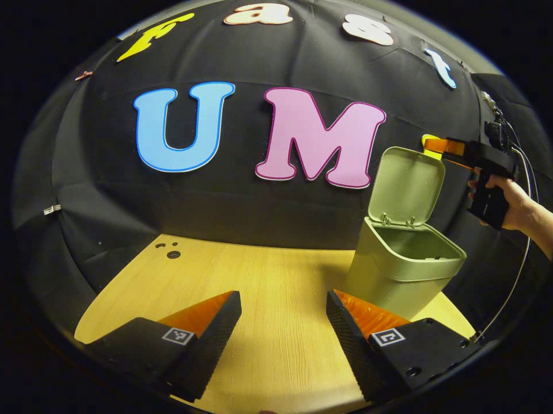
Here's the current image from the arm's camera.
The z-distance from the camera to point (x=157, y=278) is 451 mm.
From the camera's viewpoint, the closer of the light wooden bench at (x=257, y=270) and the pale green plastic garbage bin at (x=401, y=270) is the pale green plastic garbage bin.
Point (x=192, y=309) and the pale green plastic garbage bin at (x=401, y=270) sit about 276 mm from each other.
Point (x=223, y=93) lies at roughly 382 mm from the camera.
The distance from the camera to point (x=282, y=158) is 486 mm.
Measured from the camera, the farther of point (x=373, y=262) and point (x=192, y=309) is point (x=373, y=262).
